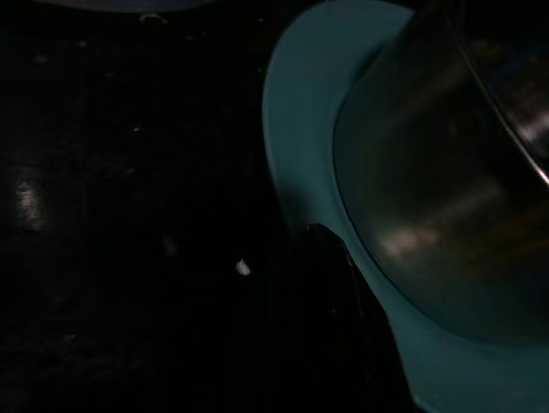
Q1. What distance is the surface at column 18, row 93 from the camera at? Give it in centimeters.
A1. approx. 12.6 centimeters

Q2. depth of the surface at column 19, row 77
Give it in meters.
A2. approx. 0.129 meters

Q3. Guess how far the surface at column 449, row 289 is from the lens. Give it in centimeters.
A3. approx. 12.0 centimeters

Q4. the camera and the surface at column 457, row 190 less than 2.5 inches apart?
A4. no

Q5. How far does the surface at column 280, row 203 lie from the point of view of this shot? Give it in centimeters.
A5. approx. 12.4 centimeters

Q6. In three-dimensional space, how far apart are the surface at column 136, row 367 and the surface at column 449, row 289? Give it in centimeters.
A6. approx. 10.1 centimeters

